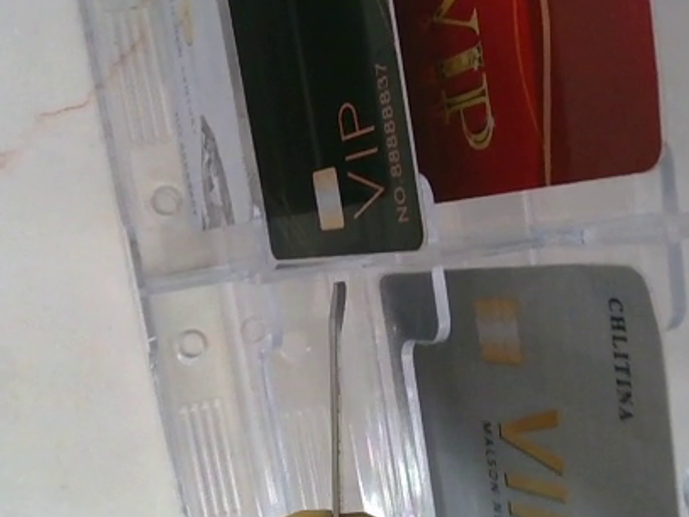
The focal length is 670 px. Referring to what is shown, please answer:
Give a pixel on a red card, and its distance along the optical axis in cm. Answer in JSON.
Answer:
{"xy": [537, 53], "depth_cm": 10.0}

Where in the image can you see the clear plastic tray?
(173,358)

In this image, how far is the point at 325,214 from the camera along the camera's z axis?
4.95 inches

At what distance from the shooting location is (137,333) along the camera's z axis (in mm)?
166

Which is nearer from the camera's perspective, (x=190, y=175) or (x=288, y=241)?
(x=288, y=241)

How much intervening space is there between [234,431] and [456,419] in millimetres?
71

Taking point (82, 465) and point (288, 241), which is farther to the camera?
point (82, 465)

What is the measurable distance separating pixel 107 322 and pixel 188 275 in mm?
23

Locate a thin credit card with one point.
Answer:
(336, 392)

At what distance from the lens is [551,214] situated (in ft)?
0.609

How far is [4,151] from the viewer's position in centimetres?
15.9

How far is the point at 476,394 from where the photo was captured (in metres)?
0.117

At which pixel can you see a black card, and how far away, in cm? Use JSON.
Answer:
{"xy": [325, 87], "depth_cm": 11.9}

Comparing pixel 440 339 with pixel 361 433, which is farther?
pixel 361 433

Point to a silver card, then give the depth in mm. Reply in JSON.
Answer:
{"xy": [562, 443], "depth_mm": 104}

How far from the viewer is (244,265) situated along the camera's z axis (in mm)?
169

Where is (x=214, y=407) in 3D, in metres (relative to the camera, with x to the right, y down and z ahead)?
(-0.034, 0.039, 0.170)

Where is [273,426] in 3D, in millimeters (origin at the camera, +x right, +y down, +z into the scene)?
(-19, 44, 173)

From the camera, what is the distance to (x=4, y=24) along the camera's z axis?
158 millimetres

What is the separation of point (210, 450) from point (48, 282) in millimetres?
59

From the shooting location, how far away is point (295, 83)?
0.415 feet

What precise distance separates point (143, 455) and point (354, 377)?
0.192ft
